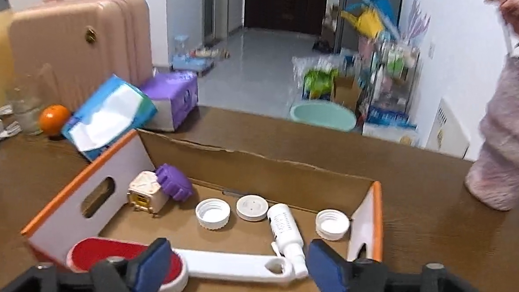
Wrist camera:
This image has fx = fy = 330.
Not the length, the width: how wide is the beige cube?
Looks like 2.0in.
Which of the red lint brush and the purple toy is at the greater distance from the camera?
It would be the purple toy.
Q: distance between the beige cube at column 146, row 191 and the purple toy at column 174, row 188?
I'd say 1.4in.
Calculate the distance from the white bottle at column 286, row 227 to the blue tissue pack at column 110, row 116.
Just about 11.9in.
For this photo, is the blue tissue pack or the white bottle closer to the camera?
That's the white bottle.
